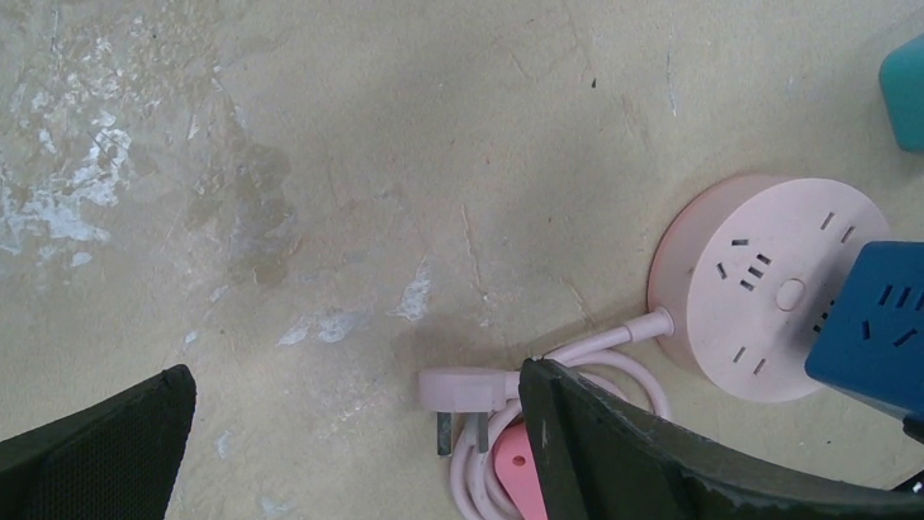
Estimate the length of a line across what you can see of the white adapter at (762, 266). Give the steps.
Actual size ≈ 9.0 cm
Edge pixels: (712, 379), (801, 179)
Apparent size = sqrt((801 - 712)^2 + (379 - 179)^2) = 219 px
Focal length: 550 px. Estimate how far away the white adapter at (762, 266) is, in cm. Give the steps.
Depth = focal length * actual size / apparent size = 550 * 9.0 / 219 = 22.6 cm
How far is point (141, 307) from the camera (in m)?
0.22
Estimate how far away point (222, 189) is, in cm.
21.7
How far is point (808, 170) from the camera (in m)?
0.25
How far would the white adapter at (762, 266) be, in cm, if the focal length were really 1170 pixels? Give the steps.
Depth = focal length * actual size / apparent size = 1170 * 9.0 / 219 = 48.1 cm
